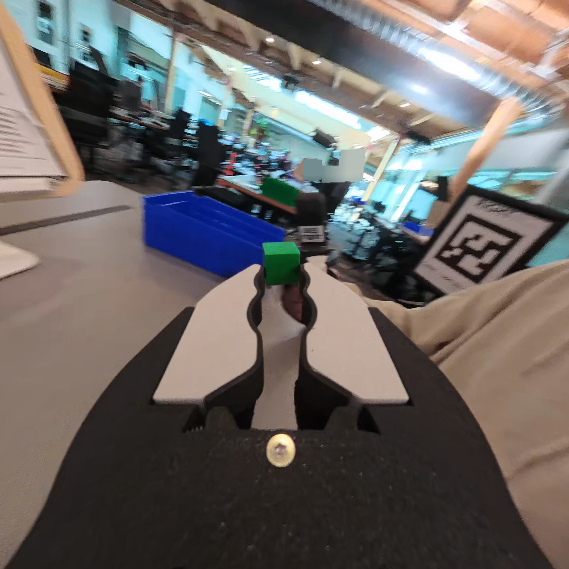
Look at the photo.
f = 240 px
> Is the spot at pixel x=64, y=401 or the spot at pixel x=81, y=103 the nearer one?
The spot at pixel x=64, y=401
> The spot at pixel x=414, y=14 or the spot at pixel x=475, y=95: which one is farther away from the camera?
The spot at pixel x=475, y=95
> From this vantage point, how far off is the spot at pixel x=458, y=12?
9 ft
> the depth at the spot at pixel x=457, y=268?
2 ft
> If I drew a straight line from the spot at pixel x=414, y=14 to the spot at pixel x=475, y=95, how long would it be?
5 ft
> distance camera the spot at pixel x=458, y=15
9 ft
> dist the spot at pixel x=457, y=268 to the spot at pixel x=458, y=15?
13 ft
